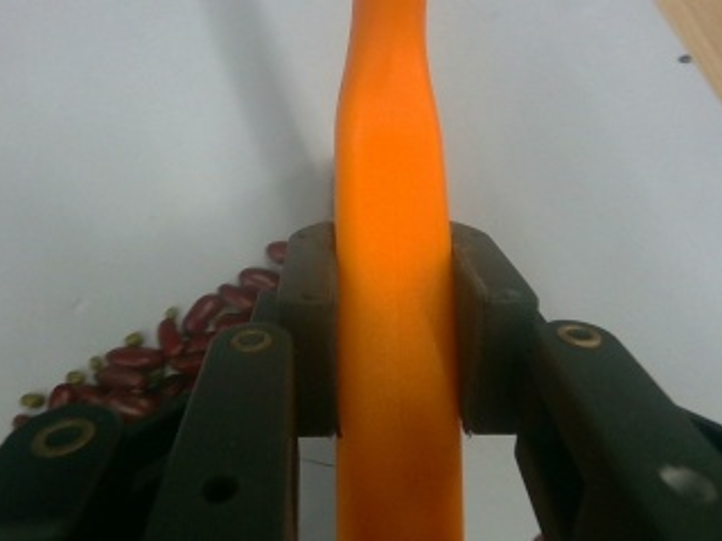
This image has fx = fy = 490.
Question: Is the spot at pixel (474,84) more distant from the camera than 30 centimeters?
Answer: Nope

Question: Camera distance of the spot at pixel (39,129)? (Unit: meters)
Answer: Maybe 0.154 meters.

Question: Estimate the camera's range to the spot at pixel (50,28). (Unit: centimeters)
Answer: I'd say 16.2 centimeters.

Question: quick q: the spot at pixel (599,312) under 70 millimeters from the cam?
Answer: Nope

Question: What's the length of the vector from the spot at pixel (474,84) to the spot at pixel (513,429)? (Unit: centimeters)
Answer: Estimated: 14.3 centimeters.

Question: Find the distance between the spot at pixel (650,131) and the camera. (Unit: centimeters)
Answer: Approximately 19.6 centimeters.

